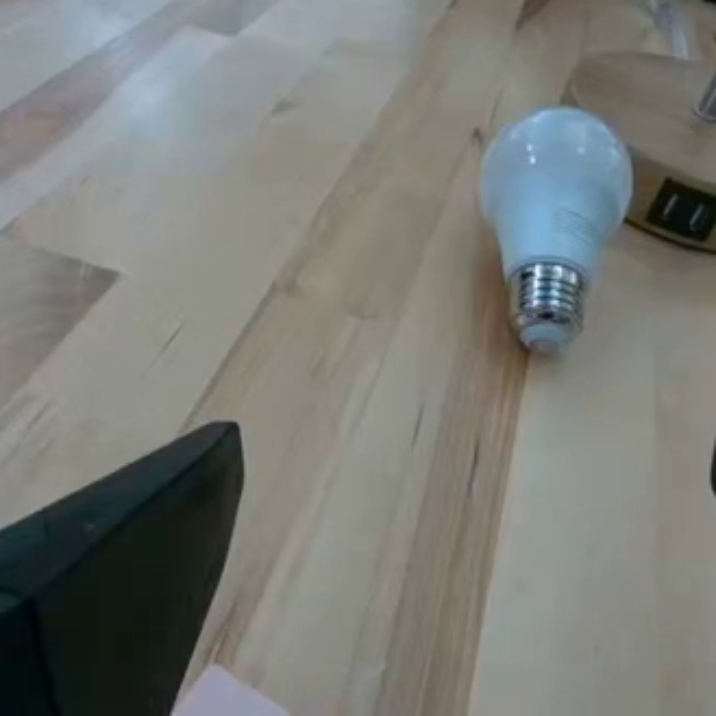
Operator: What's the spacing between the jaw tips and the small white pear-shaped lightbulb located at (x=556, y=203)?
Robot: About 157 millimetres straight-line.
